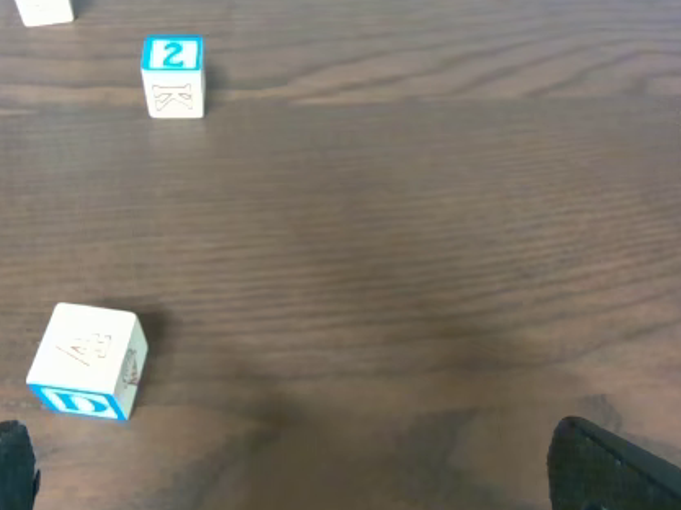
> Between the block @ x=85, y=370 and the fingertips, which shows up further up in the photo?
the block @ x=85, y=370
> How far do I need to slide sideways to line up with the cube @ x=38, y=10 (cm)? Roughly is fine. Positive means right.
-15
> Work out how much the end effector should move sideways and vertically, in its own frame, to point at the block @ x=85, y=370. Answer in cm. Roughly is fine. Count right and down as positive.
[-7, 3]
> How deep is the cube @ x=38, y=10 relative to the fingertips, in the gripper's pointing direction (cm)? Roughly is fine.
28
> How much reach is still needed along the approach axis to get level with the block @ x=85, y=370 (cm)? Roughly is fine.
7
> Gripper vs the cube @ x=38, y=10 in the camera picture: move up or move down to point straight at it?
up
